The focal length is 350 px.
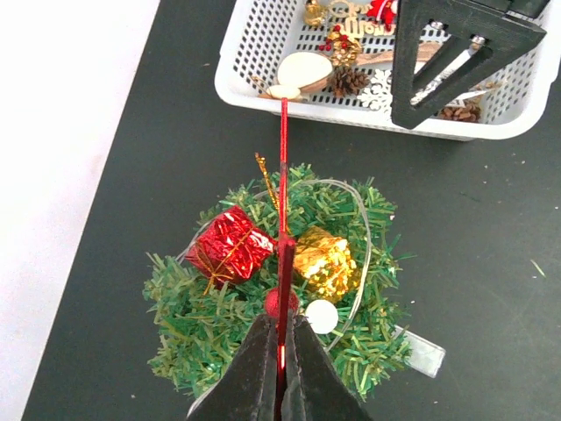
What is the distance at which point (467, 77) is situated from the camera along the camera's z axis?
0.180 meters

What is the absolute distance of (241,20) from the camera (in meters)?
0.428

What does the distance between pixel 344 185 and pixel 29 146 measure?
46.7cm

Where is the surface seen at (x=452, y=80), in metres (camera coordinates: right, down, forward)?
(0.094, -0.073, 0.187)

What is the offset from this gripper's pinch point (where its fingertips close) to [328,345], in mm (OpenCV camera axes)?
(25, 40, 95)

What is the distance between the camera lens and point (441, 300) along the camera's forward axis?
15.49 inches

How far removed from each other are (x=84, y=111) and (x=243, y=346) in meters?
0.578

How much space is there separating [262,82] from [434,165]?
253 millimetres

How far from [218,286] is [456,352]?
0.320m

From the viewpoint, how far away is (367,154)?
453 millimetres

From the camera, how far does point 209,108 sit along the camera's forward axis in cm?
54.2

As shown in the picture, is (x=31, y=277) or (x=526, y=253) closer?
(x=526, y=253)

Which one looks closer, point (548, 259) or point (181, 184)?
point (548, 259)

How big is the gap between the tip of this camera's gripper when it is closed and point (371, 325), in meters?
0.117

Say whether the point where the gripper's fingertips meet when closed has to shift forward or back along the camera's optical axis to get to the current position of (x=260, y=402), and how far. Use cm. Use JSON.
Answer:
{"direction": "back", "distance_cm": 4.2}

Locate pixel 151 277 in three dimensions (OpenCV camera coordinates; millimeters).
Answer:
(-194, 96, 513)

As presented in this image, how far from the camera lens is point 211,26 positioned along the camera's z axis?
1.883ft

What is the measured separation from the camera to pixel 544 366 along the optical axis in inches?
13.96

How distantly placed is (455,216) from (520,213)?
0.222ft

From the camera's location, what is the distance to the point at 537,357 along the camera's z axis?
358mm

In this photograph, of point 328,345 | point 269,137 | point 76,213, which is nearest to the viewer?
point 328,345

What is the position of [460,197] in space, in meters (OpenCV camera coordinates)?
(0.214, -0.018, 0.409)

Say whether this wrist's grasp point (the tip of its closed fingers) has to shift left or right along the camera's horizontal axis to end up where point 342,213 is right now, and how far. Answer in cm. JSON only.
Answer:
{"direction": "right", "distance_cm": 4.0}

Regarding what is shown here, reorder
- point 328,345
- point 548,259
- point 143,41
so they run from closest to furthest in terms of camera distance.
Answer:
point 328,345
point 548,259
point 143,41

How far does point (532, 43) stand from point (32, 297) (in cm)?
64.1

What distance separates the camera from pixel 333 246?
0.614 feet

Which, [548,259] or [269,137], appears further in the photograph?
[269,137]
